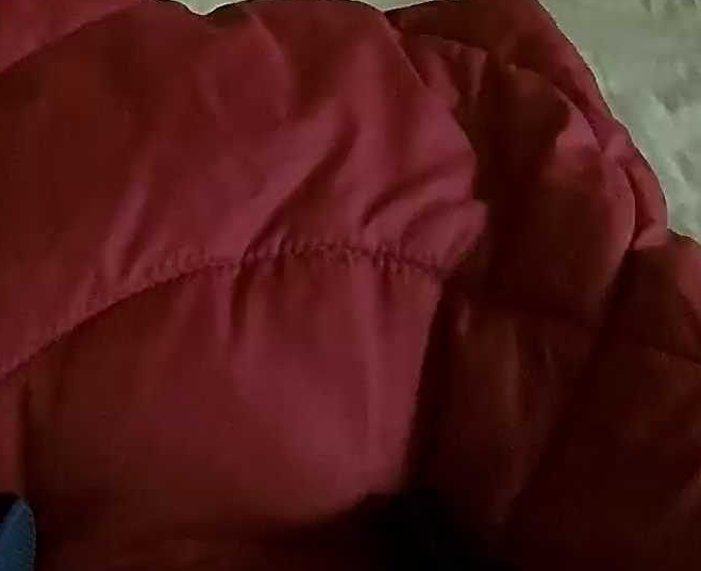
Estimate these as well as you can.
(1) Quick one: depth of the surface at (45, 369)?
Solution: ~11 centimeters
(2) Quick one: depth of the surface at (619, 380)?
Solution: ~12 centimeters
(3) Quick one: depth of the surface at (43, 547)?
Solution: ~10 centimeters
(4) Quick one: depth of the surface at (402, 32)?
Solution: ~20 centimeters
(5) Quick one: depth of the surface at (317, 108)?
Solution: ~15 centimeters
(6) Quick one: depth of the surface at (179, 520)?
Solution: ~11 centimeters
